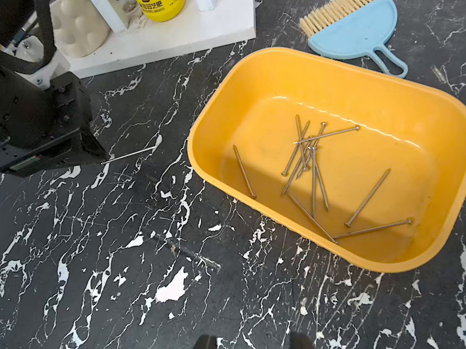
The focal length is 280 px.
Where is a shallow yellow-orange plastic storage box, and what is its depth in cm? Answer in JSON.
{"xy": [417, 137], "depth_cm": 28.9}
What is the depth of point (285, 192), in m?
0.313
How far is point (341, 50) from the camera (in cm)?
37.1
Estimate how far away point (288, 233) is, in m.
0.300
